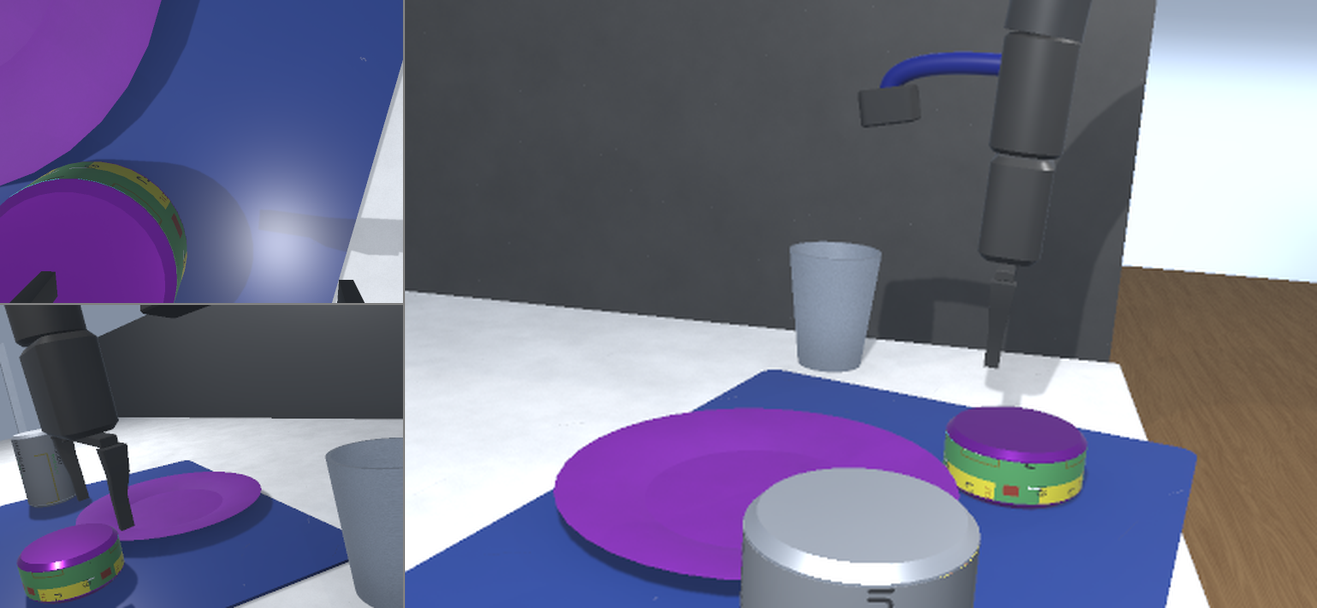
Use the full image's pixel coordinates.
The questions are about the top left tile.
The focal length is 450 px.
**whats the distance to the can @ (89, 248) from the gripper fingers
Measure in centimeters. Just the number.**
5.9

